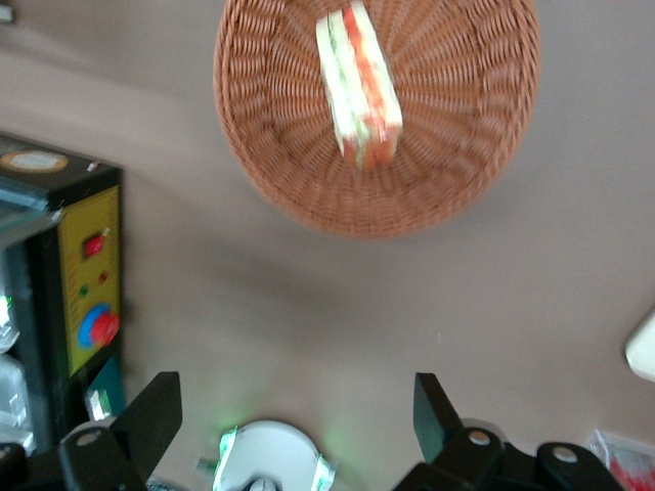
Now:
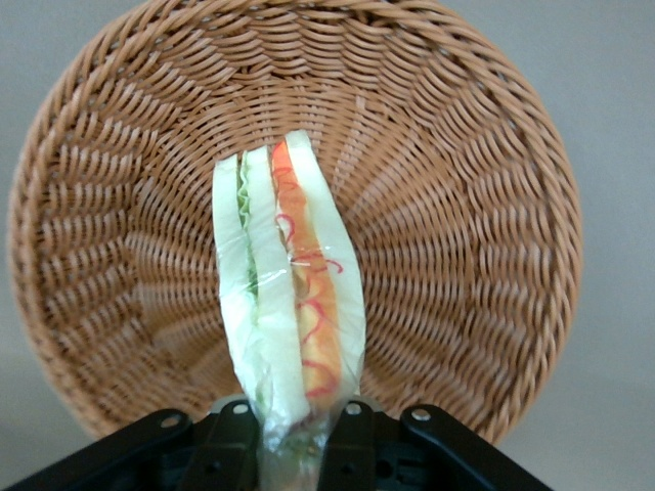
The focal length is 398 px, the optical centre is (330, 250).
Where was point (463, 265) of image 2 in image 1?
[472, 86]
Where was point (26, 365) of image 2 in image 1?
[205, 163]
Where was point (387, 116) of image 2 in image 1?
out of view
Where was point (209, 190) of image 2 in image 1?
[315, 41]
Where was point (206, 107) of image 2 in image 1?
out of view
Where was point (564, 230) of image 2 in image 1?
[527, 49]
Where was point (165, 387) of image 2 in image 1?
[289, 168]
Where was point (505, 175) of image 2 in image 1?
[497, 19]
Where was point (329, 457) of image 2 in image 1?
on the gripper
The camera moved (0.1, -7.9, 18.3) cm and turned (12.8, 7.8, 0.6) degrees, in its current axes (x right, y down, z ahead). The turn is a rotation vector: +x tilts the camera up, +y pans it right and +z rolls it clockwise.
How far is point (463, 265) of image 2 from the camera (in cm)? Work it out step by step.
In image 1: (472, 86)
Lens distortion: small
Without the rotation = (472, 86) rotated by (-12.8, -7.8, -0.6) degrees = (405, 186)
Disparity in y = 186 - 265 = -79 px
Pixels from centre = 186 - 250 = -64 px
Depth = (focal length * move down - pixels from centre * move ahead) / disparity = (398 * (-7.9) - (-64) * 18.3) / (-79) = (-3144.2 - (-1171.2)) / (-79) = -1973 / (-79) = 25.0 cm
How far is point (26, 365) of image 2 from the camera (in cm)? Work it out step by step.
In image 1: (205, 163)
Lens distortion: small
Without the rotation = (205, 163) rotated by (-12.8, -7.8, -0.6) degrees = (146, 253)
Disparity in x = 146 - 26 = 120 px
Pixels from centre = 146 - 330 = -184 px
Depth = (focal length * move right - pixels from centre * move ahead) / disparity = (398 * 0.1 - (-184) * 18.3) / 120 = (39.8 - (-3367.2)) / 120 = 3407 / 120 = 28.4 cm
